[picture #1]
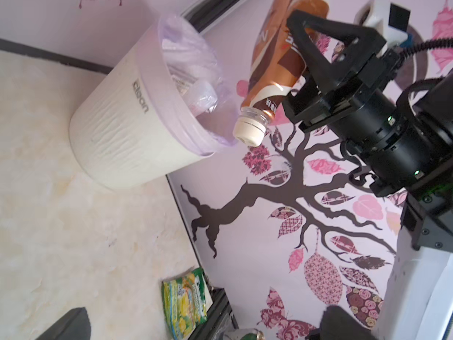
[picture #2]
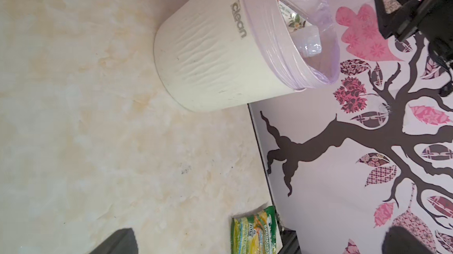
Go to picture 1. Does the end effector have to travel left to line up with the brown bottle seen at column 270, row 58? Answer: No
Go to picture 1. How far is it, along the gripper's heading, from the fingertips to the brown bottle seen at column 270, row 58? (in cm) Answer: 22.6 centimeters
